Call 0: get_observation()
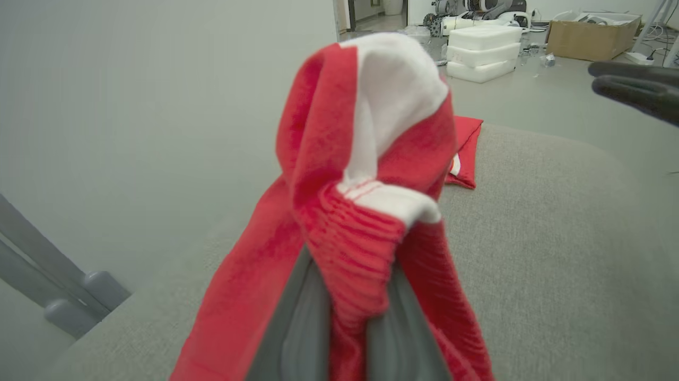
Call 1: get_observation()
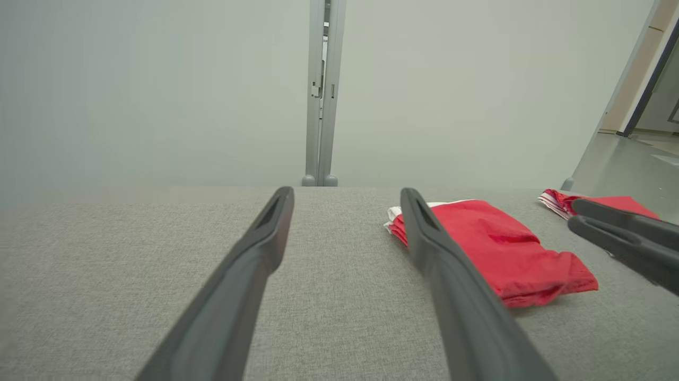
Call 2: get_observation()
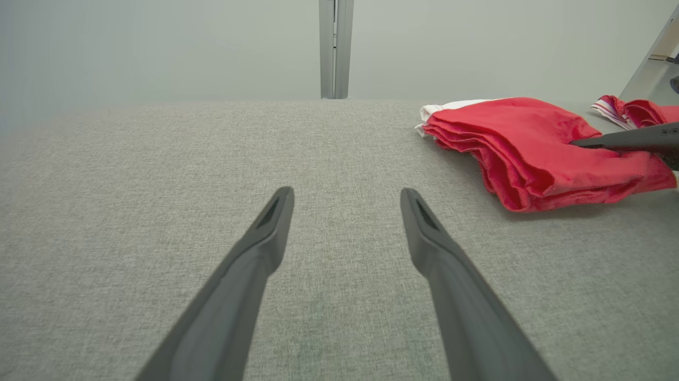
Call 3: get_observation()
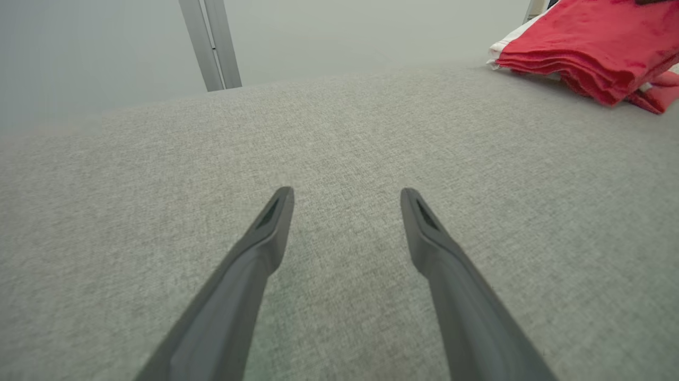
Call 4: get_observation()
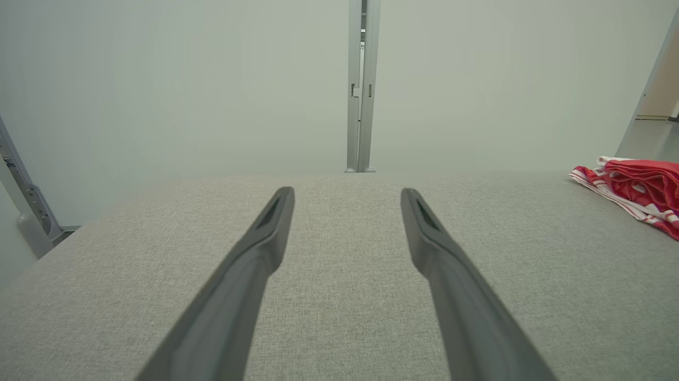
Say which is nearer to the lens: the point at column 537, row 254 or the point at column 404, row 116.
the point at column 537, row 254
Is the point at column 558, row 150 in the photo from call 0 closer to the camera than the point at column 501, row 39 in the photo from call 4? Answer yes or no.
yes
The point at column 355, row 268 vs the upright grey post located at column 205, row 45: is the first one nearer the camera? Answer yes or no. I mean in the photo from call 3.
yes
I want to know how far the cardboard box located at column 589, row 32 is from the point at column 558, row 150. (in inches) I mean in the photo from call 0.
approximately 93.5 inches
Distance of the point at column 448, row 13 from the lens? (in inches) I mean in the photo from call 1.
approximately 25.2 inches
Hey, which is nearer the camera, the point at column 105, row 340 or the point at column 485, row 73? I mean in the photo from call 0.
the point at column 105, row 340
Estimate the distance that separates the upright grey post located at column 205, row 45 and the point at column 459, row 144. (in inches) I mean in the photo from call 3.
approximately 21.8 inches
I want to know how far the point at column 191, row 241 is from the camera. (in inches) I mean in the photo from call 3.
approximately 4.5 inches
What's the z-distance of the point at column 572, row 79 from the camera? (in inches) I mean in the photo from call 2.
approximately 30.3 inches
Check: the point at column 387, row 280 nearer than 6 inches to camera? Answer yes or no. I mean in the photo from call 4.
no
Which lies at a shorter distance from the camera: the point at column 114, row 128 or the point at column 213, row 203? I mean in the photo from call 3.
the point at column 213, row 203
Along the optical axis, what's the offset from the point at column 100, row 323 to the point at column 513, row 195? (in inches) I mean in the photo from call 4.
approximately 7.9 inches
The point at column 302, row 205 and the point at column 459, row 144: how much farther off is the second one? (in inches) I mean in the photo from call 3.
approximately 1.7 inches
